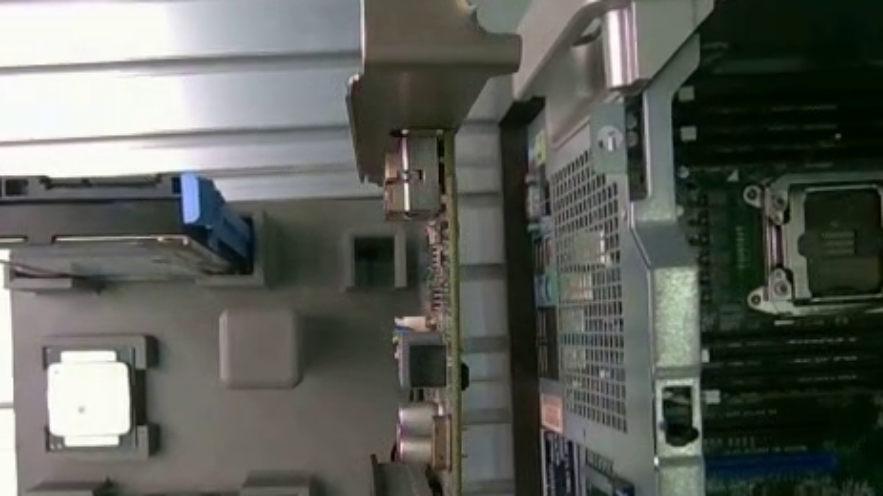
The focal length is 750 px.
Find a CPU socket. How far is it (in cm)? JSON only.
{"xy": [840, 227], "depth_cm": 39.8}
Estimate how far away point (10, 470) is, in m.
0.411
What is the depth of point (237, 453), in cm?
40.8
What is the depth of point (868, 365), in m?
0.402
